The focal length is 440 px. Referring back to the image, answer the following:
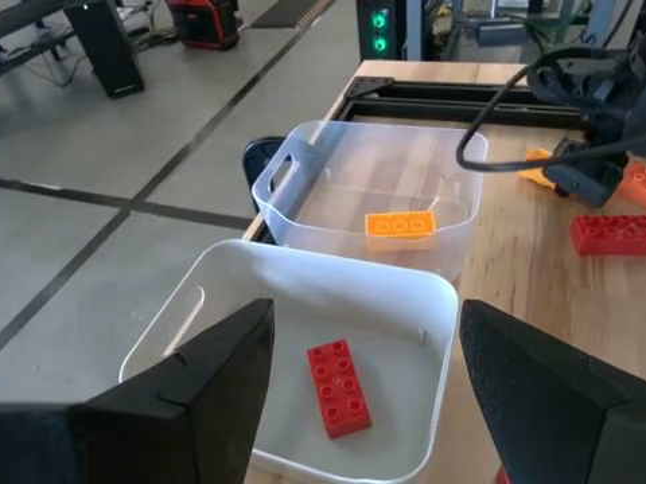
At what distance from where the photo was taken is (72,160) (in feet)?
7.81

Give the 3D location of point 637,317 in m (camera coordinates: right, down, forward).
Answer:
(0.245, 0.059, 0.329)

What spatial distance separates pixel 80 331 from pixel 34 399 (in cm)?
25.0

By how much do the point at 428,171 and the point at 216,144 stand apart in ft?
6.56

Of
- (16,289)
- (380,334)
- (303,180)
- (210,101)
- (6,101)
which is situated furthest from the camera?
(6,101)

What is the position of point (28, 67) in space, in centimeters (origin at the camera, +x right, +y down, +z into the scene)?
(-228.8, -135.7, 343.9)

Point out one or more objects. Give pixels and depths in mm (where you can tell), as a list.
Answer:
- white plastic bin [429, 405]
- clear plastic bin [307, 151]
- orange brick [400, 223]: 403 mm
- red brick [339, 385]: 302 mm

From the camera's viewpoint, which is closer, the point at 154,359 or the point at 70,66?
the point at 154,359

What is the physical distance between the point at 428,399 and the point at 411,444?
3.4 cm

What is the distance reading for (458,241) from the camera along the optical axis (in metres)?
0.34

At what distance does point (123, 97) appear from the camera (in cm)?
287.0

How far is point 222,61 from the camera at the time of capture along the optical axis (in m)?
3.08

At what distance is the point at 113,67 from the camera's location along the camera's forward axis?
9.176 feet

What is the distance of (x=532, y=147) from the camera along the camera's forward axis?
1.652 feet

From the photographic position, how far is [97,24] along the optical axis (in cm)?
262.2

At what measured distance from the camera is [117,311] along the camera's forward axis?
1.56 metres

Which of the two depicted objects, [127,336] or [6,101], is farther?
[6,101]

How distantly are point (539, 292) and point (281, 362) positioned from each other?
22.0 centimetres
